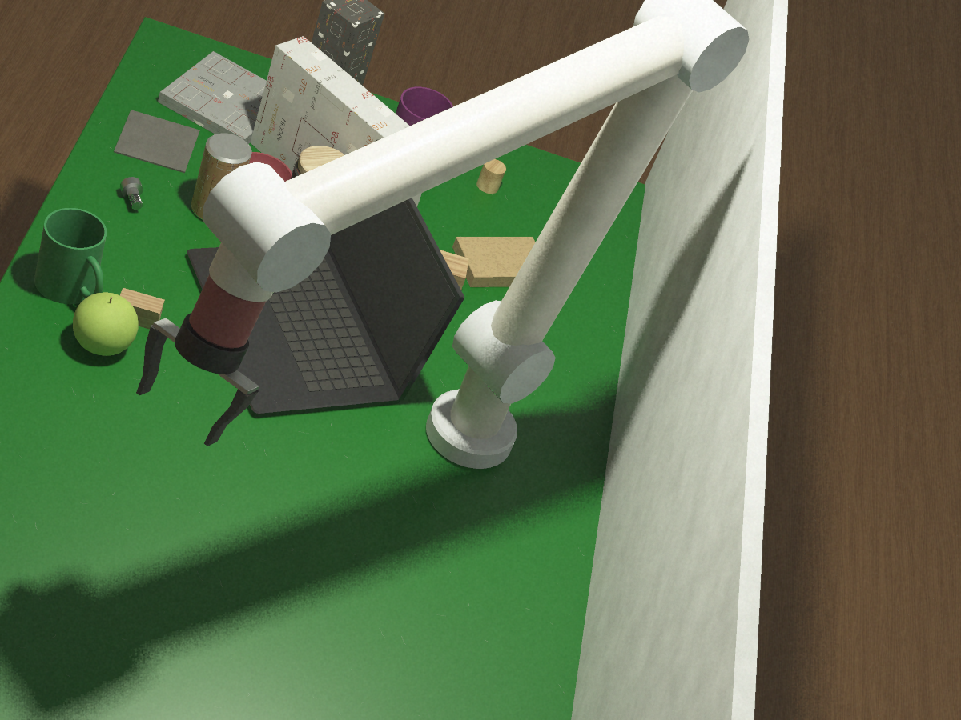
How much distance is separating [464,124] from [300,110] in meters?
0.803

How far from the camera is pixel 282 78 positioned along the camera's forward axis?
2776 millimetres

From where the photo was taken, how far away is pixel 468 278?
279.2cm

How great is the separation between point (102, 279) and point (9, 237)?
1222mm

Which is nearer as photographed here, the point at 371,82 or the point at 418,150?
the point at 418,150

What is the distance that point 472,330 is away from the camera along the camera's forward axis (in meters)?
2.428

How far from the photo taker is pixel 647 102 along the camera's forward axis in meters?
2.210

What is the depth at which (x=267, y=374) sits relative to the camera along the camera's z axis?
252.1cm

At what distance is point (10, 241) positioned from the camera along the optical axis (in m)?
3.609

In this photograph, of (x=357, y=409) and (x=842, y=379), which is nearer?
(x=357, y=409)

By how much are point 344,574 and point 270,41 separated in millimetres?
2251

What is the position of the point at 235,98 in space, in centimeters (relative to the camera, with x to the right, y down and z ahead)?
(-38.0, -40.6, 291.5)

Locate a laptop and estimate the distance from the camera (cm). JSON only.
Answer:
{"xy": [351, 319], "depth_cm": 264.4}

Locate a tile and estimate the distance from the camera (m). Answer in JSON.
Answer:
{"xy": [157, 141], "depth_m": 2.815}

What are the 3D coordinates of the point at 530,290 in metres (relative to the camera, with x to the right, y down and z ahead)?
(0.063, -0.088, 2.365)

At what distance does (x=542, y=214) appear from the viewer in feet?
9.734

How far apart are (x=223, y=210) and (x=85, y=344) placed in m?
0.590

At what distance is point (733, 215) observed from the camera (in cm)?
227.9

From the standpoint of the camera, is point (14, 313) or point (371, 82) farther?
point (371, 82)
